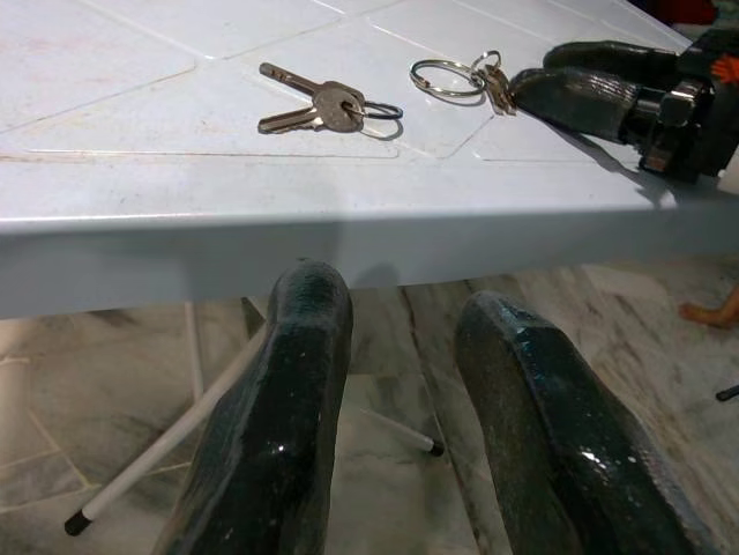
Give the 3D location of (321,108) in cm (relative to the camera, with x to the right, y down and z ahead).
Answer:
(-2.0, -6.9, 18.8)

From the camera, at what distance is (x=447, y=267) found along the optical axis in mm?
186

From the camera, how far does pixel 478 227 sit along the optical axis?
0.175m

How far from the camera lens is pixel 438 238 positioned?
0.172 m

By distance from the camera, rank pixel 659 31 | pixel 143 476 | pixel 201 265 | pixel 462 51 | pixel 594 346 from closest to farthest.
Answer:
pixel 201 265 → pixel 462 51 → pixel 659 31 → pixel 143 476 → pixel 594 346

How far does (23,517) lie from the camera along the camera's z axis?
2.281ft

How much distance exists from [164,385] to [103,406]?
0.336 ft

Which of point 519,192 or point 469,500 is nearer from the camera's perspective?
point 519,192

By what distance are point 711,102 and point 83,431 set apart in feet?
3.013

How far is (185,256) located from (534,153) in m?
0.161

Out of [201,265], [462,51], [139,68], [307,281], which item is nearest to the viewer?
[307,281]

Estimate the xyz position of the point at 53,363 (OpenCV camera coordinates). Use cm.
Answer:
(-57.1, 15.0, 83.9)

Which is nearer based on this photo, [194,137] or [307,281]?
[307,281]

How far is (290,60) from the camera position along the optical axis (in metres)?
0.216

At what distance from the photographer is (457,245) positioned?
7.06 inches

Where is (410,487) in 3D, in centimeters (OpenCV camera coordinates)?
(7.0, 37.1, 83.9)

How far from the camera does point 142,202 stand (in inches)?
5.20

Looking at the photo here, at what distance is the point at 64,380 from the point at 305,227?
0.877 meters

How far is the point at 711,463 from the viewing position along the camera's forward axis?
39.66 inches

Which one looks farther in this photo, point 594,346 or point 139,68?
point 594,346

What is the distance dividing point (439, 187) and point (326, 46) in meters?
0.116

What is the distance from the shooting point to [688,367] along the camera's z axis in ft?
3.862

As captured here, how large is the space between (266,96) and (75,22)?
0.088m
